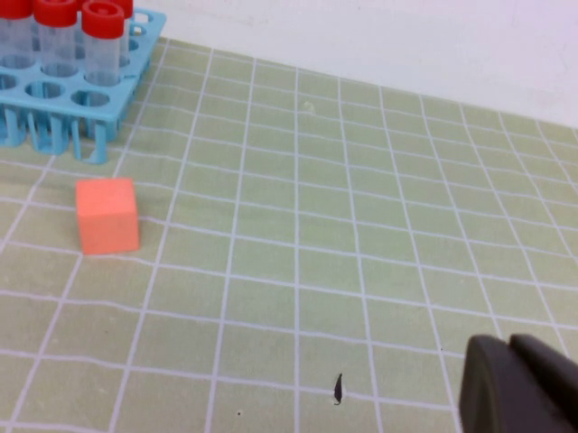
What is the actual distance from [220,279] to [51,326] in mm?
103

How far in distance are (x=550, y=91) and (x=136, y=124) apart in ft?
1.431

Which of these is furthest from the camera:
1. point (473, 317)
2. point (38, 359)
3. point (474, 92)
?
point (474, 92)

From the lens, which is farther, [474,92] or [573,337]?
[474,92]

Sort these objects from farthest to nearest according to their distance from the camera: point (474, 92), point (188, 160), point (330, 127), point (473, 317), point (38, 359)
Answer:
point (474, 92), point (330, 127), point (188, 160), point (473, 317), point (38, 359)

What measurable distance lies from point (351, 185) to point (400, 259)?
0.086 m

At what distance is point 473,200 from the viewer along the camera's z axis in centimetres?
47.8

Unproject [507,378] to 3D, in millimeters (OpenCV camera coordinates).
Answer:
(38, 26, 93)

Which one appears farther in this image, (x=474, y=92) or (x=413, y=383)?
(x=474, y=92)

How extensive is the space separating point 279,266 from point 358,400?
10.6 centimetres

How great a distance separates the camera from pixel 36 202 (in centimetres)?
37.1

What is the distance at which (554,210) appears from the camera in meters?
0.492

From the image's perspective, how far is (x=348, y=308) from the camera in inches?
14.09

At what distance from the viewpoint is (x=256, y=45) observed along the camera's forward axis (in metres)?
0.578

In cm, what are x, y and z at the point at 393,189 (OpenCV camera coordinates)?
(9.5, -2.8, 46.7)

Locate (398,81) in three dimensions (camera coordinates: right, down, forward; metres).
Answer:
(0.127, -0.153, 0.595)

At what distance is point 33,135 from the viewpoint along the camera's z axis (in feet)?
1.301

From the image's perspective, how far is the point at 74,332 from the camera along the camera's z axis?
305mm

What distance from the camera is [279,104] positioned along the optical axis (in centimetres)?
53.3

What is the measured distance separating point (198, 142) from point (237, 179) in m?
0.055

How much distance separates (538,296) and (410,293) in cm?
10.2

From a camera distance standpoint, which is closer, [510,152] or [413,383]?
[413,383]

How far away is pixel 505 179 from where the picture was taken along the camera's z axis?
514 millimetres
